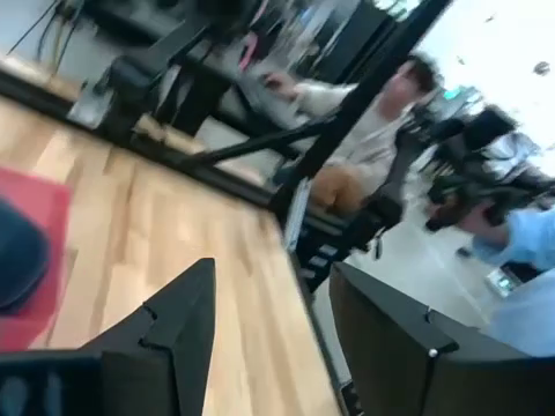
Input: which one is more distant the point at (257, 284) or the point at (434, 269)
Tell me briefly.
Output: Probably the point at (434, 269).
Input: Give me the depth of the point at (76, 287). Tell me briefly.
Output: That's 383 mm.
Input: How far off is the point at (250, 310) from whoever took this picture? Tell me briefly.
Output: Estimated at 527 mm.
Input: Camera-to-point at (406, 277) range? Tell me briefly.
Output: 3171 mm, roughly.
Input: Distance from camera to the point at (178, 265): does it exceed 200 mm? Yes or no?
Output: Yes.
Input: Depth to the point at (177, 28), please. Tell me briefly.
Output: I'd say 678 mm.
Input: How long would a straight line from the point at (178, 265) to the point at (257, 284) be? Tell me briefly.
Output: Estimated: 136 mm.
